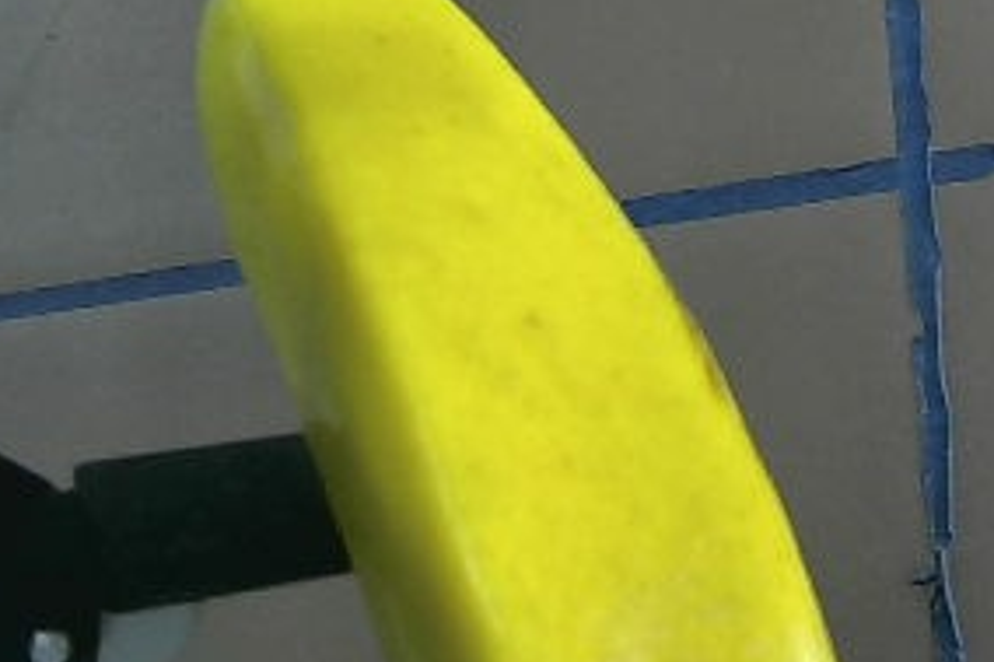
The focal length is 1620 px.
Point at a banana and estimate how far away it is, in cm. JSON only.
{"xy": [547, 488], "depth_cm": 13.5}
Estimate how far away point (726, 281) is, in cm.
45.7
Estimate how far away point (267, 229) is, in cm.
15.9
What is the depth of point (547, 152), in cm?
16.3
